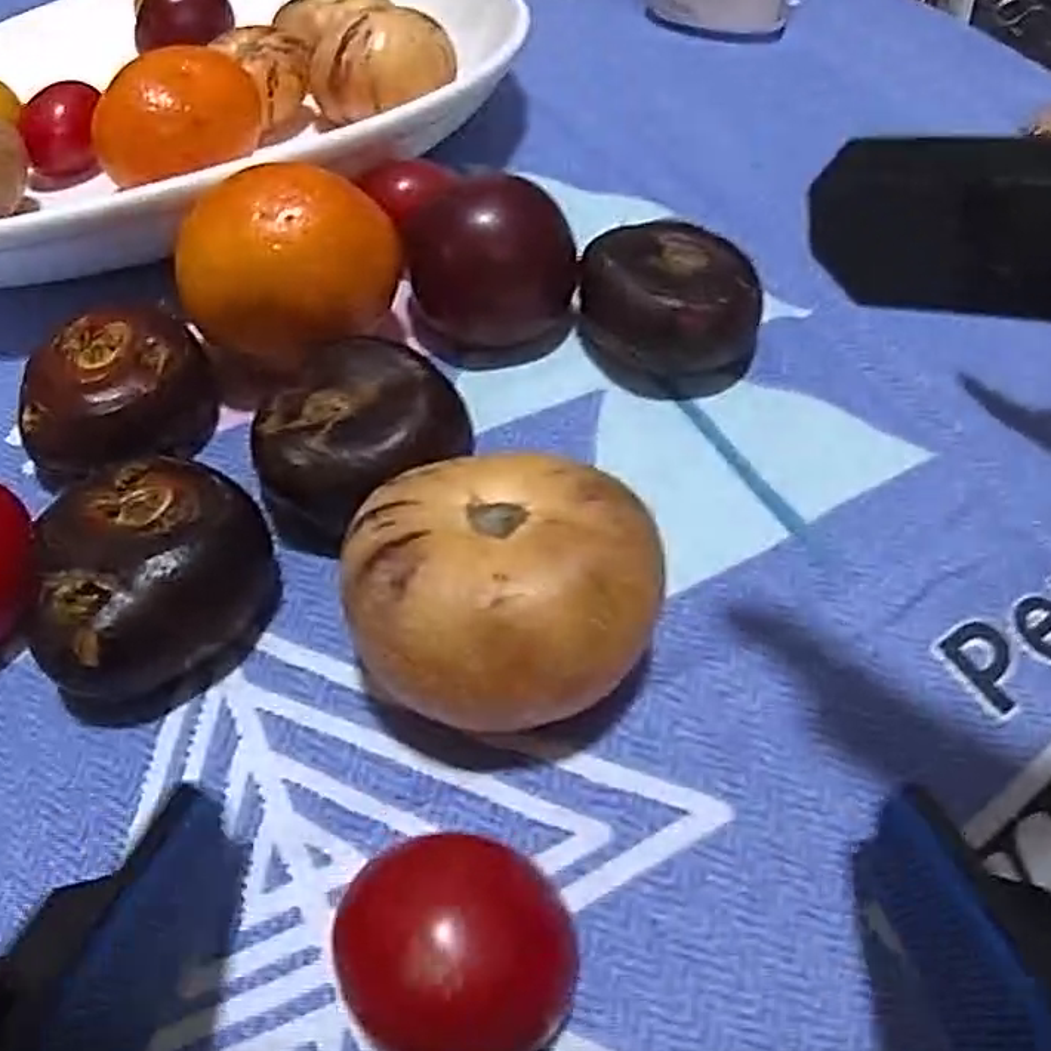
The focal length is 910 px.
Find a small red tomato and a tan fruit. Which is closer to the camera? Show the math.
Small red tomato: at (450, 954), depth ~ 9.2 cm
Tan fruit: at (501, 586), depth ~ 11.6 cm
Depths: 9.2 < 11.6
Answer: small red tomato
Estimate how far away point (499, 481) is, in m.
0.13
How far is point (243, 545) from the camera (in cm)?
13.9
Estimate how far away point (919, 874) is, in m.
0.10
